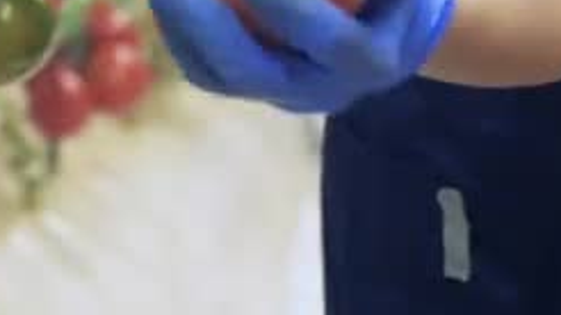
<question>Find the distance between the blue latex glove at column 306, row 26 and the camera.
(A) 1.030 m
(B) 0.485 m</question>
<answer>(A) 1.030 m</answer>
